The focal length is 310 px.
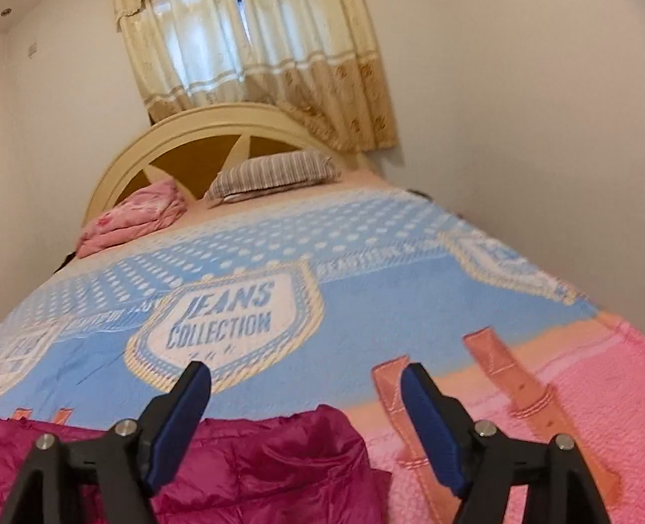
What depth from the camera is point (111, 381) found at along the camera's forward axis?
0.331m

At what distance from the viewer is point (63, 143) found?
1.296 metres

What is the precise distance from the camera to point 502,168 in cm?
130.9

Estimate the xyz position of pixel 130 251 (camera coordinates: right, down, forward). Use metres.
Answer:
(-0.681, -0.049, 0.941)

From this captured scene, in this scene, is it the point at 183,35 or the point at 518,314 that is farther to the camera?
the point at 183,35

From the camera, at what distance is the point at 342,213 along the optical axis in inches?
33.61

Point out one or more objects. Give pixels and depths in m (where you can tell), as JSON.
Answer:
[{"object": "bed blanket", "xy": [643, 419]}, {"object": "folded pink cloth", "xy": [135, 218], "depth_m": 1.151}, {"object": "magenta quilted jacket", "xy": [231, 499]}, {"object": "striped pillow", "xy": [271, 173], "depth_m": 1.297}, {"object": "shield badge", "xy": [226, 324], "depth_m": 0.431}, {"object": "curved cream headboard", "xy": [206, 130], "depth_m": 1.428}]

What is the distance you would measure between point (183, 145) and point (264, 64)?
60.7 centimetres

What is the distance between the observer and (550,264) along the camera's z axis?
3.615ft

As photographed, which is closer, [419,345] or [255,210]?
[419,345]

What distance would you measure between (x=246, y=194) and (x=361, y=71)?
91.4 cm

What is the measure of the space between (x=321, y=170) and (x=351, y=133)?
0.374m

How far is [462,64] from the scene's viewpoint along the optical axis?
128.2cm

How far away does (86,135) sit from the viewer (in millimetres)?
1321

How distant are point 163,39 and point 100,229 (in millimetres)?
1116

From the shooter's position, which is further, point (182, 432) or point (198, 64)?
point (198, 64)

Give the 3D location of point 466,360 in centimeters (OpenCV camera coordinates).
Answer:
(15.6, 10.2, 29.2)

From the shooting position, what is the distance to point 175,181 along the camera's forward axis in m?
1.492
